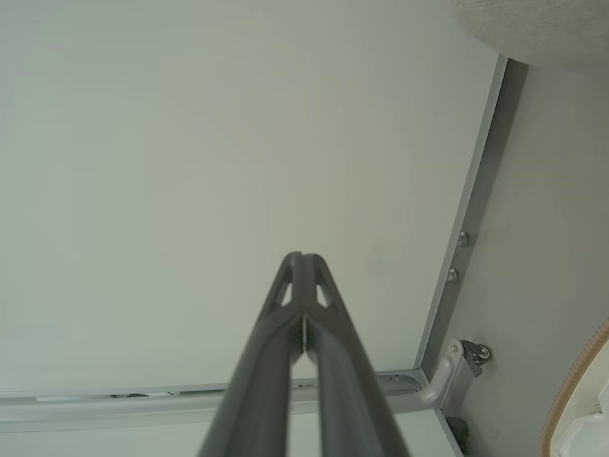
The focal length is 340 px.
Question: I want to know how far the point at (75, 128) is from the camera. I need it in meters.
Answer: 0.560 meters.

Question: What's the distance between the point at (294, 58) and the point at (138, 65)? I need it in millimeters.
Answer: 256 millimeters.

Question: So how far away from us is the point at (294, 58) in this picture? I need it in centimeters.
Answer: 56.6 centimeters.

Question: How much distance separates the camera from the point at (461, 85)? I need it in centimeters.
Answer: 61.5 centimeters.

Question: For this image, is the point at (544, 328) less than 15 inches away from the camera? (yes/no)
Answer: No.

